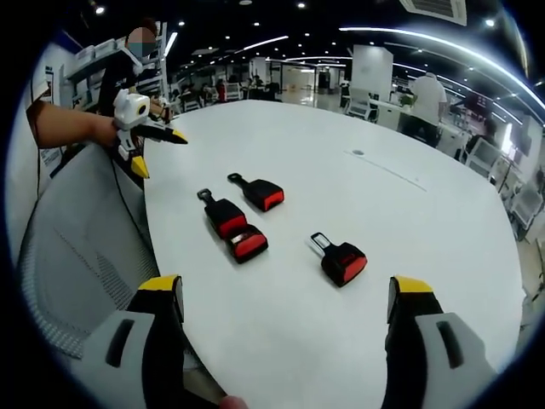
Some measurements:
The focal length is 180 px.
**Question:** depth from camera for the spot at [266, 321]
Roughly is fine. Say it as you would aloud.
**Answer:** Eighteen centimetres

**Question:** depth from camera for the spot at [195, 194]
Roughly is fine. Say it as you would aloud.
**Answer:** Thirty-nine centimetres

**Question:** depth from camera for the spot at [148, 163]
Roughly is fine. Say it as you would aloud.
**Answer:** Fifty-six centimetres

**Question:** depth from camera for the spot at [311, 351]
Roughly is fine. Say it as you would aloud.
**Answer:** Fifteen centimetres

